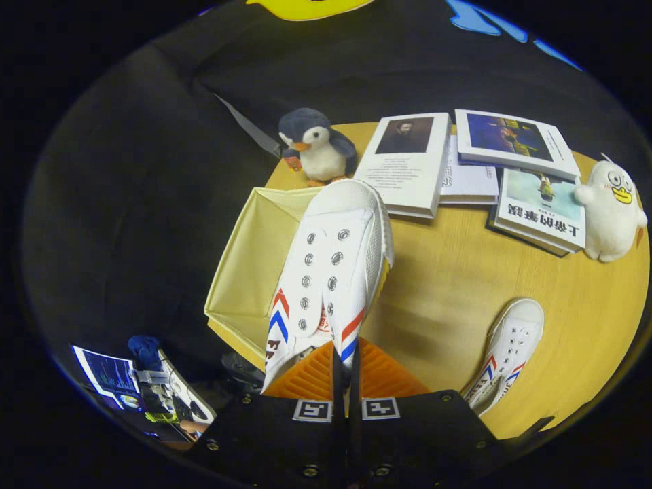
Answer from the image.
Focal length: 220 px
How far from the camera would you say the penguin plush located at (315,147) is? 0.392 m
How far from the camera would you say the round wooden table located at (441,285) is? 0.321 m
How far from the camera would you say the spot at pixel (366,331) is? 0.353 m
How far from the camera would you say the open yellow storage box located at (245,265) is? 0.384 m
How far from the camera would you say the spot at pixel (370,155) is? 0.407 m
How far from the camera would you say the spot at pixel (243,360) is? 0.841 m
